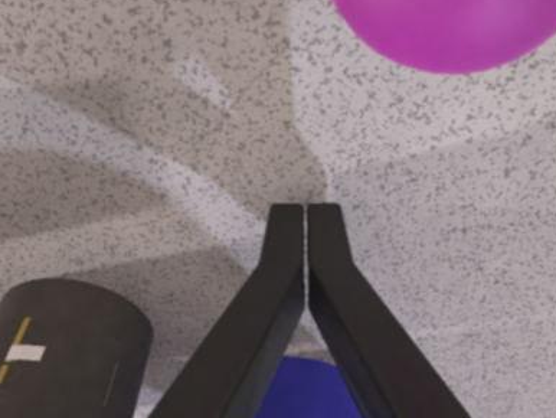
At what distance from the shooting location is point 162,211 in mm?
156

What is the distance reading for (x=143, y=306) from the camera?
189 mm

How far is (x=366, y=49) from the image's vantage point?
118 millimetres

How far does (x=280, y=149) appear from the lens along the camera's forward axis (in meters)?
0.138

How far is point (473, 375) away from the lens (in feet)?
0.687

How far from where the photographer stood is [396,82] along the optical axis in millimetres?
123

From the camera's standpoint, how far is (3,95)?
132 mm

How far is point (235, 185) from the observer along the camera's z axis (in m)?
0.148

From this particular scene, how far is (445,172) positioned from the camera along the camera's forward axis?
14.1 cm

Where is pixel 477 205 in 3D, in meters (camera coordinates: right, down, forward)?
(0.055, -0.001, 0.148)
